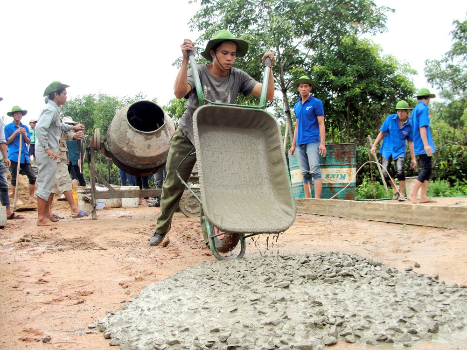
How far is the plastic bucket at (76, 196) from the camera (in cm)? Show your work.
Endpoints: (85, 186), (77, 204)
True size ≈ 38.8 cm
Size in pixels = √((85 - 77)² + (204 - 186)²) = 20 px
Focal length ≈ 420 px
Distance = focal length · true size / size in pixels = 420 · 38.8 / 20 = 814.8 cm
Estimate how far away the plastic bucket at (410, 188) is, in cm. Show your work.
Endpoints: (416, 176), (416, 197)
True size ≈ 36.2 cm
Size in pixels = 197 - 176 = 21 px
Distance = focal length · true size / size in pixels = 420 · 36.2 / 21 = 724.0 cm
